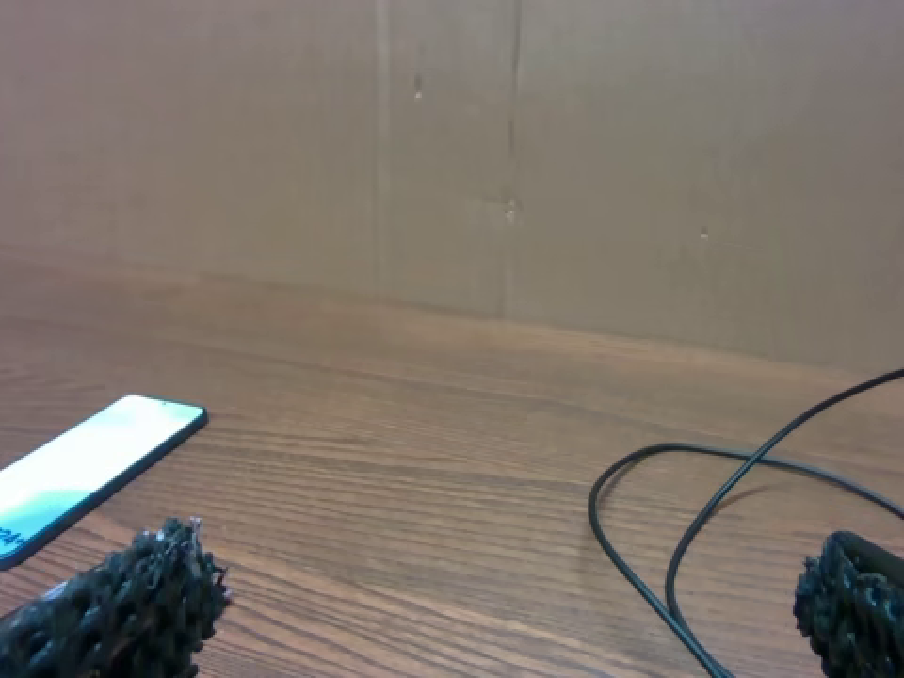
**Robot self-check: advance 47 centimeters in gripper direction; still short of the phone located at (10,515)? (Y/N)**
N

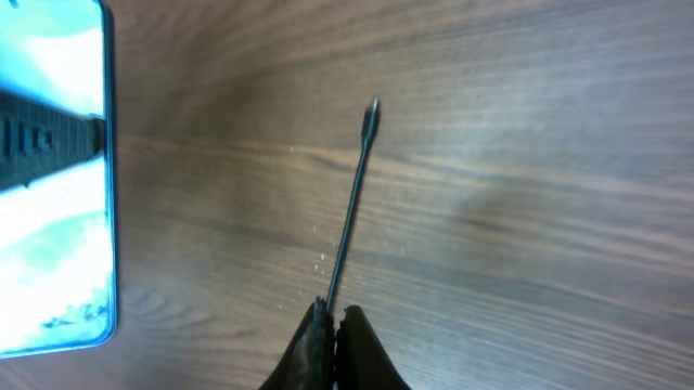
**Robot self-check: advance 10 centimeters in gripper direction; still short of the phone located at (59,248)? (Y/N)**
N

